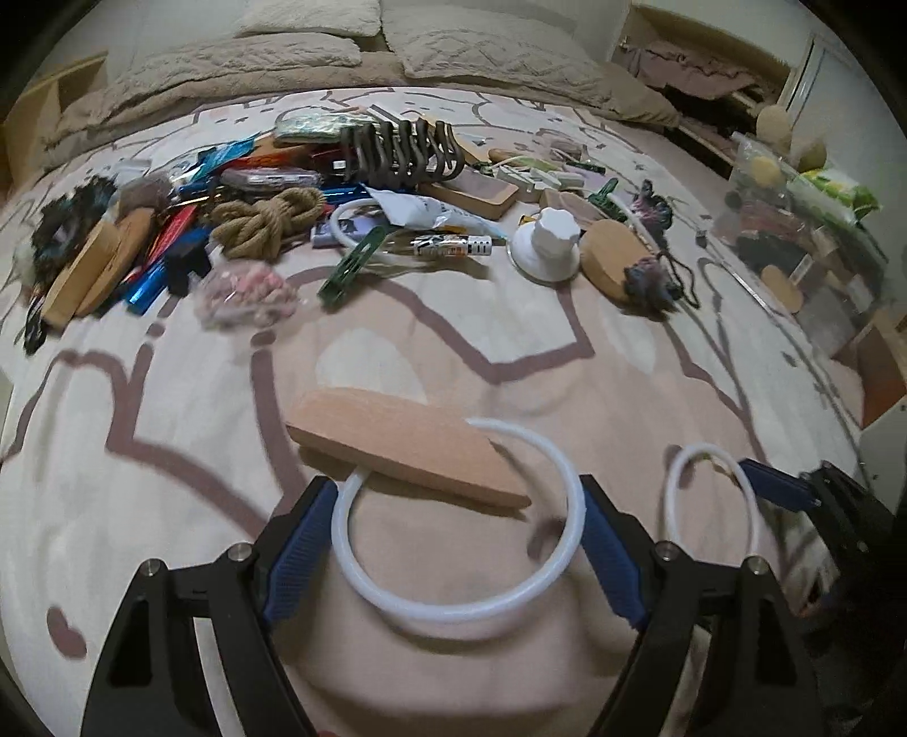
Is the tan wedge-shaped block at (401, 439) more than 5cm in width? No.
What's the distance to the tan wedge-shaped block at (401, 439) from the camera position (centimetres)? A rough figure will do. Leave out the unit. 11
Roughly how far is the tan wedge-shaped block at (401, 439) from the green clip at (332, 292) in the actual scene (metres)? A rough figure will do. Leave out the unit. 0.10
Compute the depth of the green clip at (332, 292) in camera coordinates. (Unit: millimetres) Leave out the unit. 171
